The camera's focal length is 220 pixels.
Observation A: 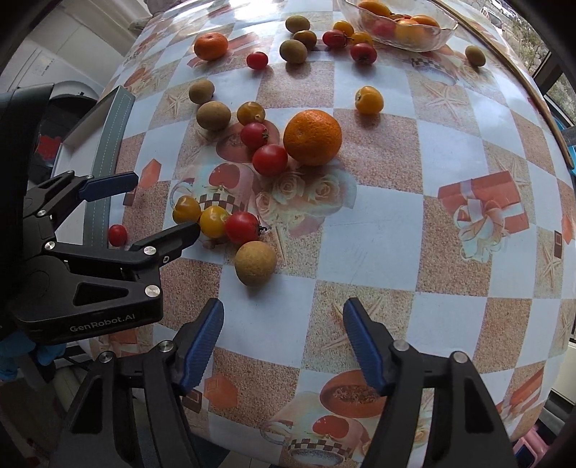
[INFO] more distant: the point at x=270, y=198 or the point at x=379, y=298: The point at x=270, y=198
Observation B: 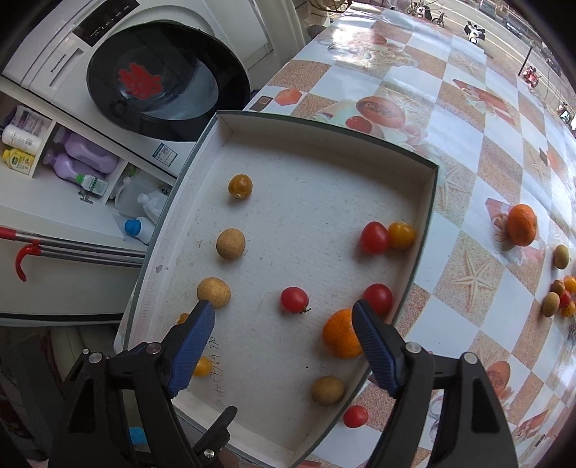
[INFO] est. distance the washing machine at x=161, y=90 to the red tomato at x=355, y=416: 0.68 meters
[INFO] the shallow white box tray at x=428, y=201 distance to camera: 0.13 meters
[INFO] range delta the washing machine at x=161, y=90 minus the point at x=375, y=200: 0.22 meters
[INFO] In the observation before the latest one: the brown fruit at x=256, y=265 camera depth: 0.12 meters
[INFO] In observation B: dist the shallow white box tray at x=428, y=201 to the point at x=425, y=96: 0.15 meters
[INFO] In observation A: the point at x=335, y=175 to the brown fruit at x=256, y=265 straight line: 0.08 meters
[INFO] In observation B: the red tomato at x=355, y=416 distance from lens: 0.13 meters
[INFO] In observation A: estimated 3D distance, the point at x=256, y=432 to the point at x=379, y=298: 0.14 meters
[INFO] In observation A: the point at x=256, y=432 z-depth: 0.13 meters
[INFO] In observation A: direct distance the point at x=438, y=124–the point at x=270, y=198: 0.15 meters
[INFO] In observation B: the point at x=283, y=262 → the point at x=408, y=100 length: 0.22 meters
